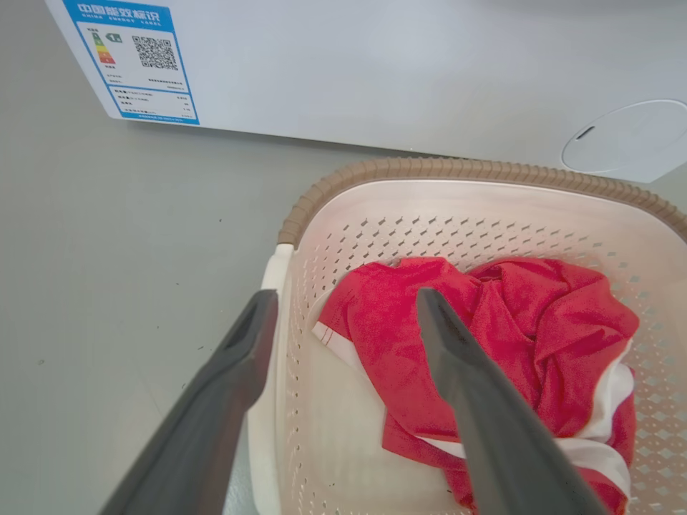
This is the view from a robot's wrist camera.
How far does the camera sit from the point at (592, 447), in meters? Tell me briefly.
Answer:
In this image, the depth of the point at (592, 447) is roughly 0.198 m.
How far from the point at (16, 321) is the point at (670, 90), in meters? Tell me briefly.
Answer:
The distance from the point at (670, 90) to the point at (16, 321) is 0.555 m.
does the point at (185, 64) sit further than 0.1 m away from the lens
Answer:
yes
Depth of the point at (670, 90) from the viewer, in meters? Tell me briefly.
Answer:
The camera sees the point at (670, 90) at a depth of 0.251 m.
